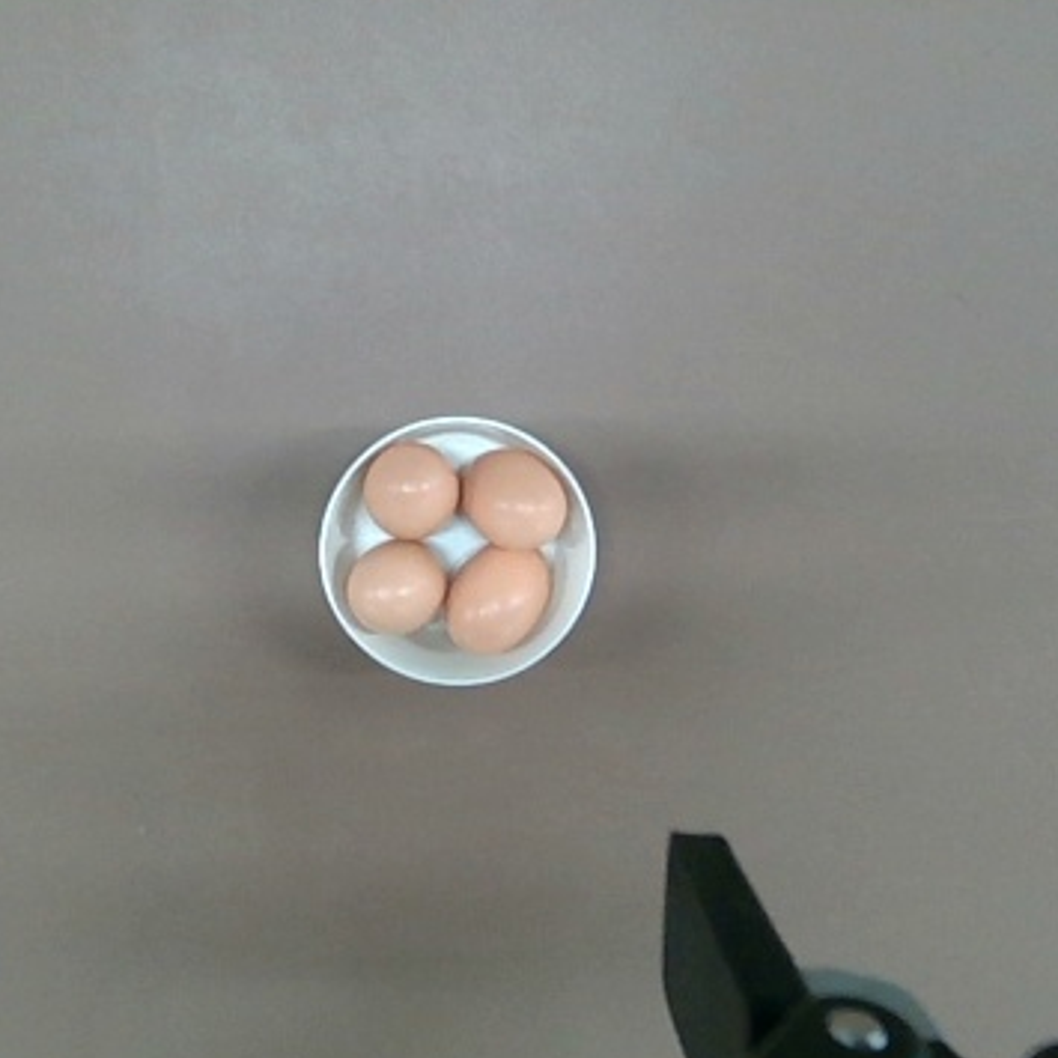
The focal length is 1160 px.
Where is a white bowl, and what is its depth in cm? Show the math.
Location: (427, 657)
Edge pixels: (320, 551), (594, 551)
Span in the image = 594 - 320 = 274 px
True span: about 12.1 cm
Distance = focal length * true span / span in the image = 1160 * 12.1 / 274 = 51.2 cm
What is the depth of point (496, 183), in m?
0.524
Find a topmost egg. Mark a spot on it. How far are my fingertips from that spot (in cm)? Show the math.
Where the fingertips would meet: pixel (336, 856), depth: about 16.4 cm
Topmost egg: pixel (409, 490), depth: about 49.2 cm
Ahead = object depth - fingertip depth = 49.2 - 16.4 = 32.8 cm
Right of the fingertips: about 0.9 cm
Down from the fingertips: about -3.7 cm
Distance = sqrt(ahead^2 + right^2 + down^2) = sqrt(32.8^2 + 0.9^2 + (-3.7)^2) = 33.0 cm
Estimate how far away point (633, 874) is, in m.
0.570
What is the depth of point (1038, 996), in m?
0.576
